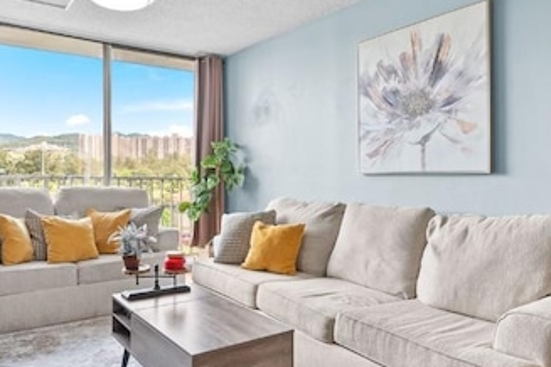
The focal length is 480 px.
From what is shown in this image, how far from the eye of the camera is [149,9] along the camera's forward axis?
12.7 ft

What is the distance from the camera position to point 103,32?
4.48m

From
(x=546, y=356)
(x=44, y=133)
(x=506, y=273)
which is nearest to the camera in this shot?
(x=546, y=356)

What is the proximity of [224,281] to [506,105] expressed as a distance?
203 centimetres

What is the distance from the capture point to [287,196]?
14.7 feet

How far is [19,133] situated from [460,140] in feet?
12.9

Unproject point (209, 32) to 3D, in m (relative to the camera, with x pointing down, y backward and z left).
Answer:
(-1.40, -4.51, 0.63)

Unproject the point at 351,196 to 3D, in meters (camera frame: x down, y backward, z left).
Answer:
(0.11, -3.79, -0.58)

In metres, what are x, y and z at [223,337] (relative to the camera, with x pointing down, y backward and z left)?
(0.64, -1.91, 0.22)

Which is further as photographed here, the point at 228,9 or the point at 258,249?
the point at 228,9

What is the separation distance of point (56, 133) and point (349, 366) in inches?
153

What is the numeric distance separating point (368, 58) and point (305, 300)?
1929mm

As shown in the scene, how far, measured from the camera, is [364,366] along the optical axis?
2113mm

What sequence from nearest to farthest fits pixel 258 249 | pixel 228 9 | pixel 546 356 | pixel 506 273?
pixel 546 356 → pixel 506 273 → pixel 258 249 → pixel 228 9

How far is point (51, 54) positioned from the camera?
4.78 meters

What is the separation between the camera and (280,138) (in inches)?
180

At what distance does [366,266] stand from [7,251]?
2.49 meters

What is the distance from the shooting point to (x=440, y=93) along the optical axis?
3.10 metres

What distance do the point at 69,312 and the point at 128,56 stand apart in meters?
2.83

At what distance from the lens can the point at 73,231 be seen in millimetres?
3489

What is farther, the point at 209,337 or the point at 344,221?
the point at 344,221

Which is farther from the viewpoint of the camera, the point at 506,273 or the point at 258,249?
the point at 258,249

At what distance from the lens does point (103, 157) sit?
4.81 meters
